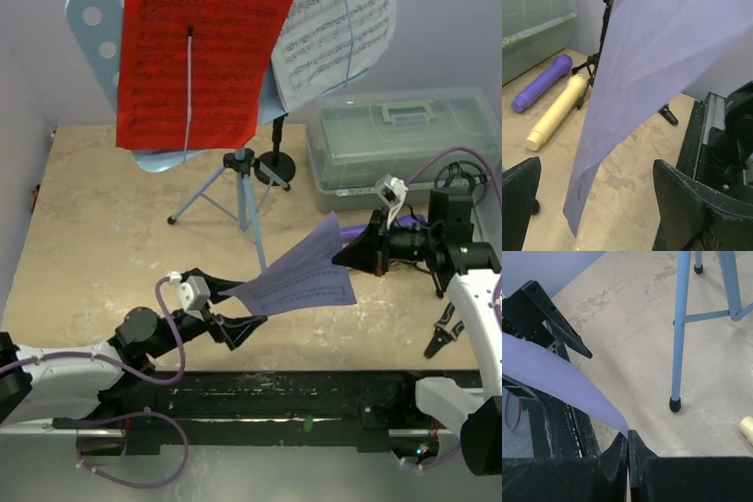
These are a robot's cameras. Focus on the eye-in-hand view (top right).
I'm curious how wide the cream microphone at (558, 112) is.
About 3.4 cm across.
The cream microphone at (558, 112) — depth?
Its depth is about 42.3 cm.
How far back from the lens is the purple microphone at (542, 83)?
48.9 cm from the camera.
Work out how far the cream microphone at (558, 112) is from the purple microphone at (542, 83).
Straight line: 10.5 cm.
